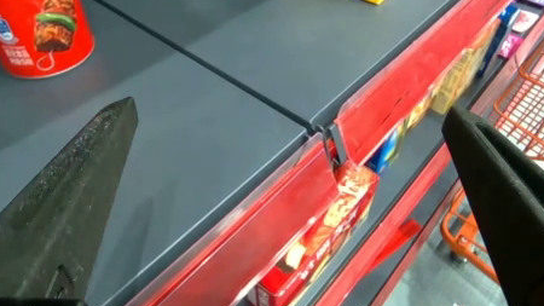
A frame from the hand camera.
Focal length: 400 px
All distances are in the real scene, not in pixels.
<question>Measure how far pixel (198, 84) and pixel (104, 159) are from each other. No need to be exact. Answer in a sentence.</question>
<answer>From pixel (198, 84) to pixel (104, 159) it is 7 inches.</answer>
<question>How far is pixel (368, 13) from me, looking through this camera? No need to be exact. Answer in a sentence.</question>
<answer>Pixel (368, 13) appears at a camera distance of 13 inches.</answer>
<question>Is pixel (508, 46) less than 20 inches away from where the picture was taken?</question>
<answer>nope</answer>
